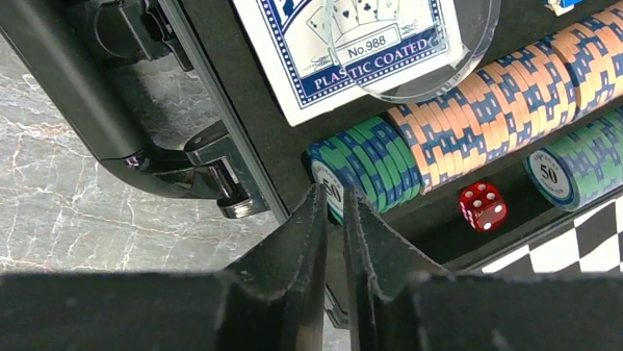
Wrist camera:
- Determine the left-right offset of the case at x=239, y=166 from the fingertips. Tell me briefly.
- From here, 0.035m to the left.
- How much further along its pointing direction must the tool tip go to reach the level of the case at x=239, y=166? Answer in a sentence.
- The case at x=239, y=166 is 0.016m ahead.
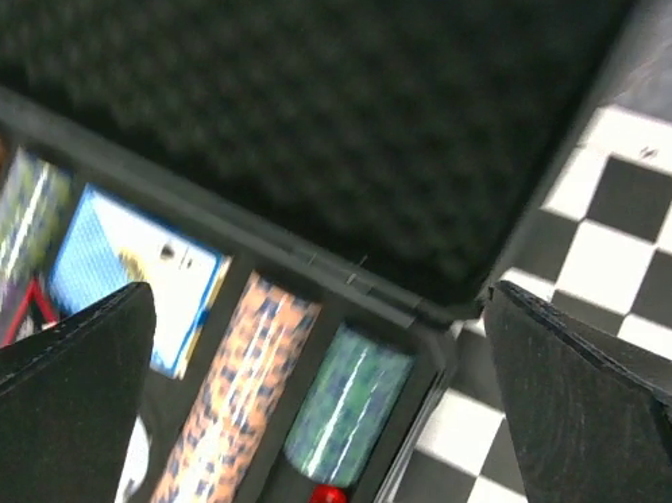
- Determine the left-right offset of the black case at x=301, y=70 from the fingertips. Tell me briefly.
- From here, 0.008m to the left.
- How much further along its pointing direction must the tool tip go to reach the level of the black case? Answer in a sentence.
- The black case is 0.123m ahead.
